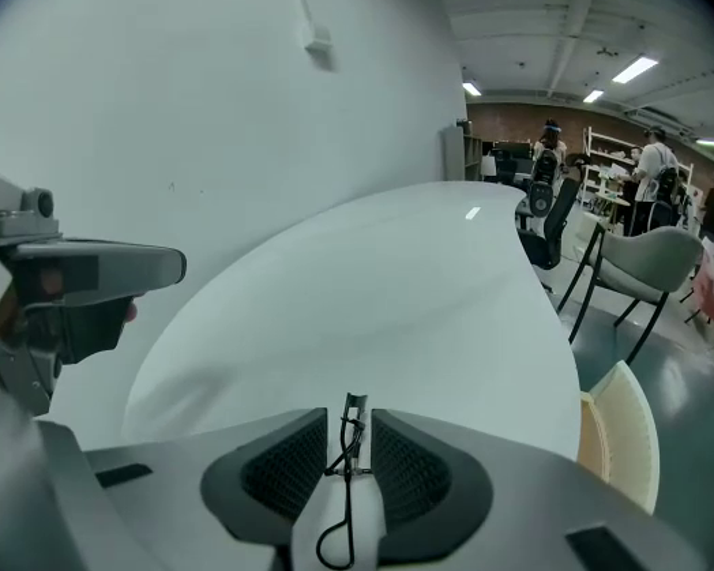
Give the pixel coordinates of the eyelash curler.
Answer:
[345, 488]

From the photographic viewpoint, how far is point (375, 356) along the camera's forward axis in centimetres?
17.7

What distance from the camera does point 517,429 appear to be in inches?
3.89

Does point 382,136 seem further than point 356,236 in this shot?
Yes

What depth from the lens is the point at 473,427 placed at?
0.118 meters

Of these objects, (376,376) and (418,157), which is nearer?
(376,376)

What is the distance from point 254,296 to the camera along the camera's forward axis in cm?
29.9

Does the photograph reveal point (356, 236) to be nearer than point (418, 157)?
Yes

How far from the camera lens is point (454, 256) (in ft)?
0.948

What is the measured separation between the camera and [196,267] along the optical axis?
40.5 cm

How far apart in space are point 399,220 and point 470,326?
1.092ft

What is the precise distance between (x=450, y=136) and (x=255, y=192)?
1.365 meters

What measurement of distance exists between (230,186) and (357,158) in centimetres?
48.0

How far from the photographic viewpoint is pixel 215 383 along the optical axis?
0.582 ft

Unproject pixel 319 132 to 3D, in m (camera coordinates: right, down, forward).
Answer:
(-0.112, -0.477, 0.570)

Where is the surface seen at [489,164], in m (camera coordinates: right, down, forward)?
(1.230, -1.152, 1.632)

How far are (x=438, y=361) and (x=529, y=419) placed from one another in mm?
82

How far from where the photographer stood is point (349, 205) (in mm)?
681
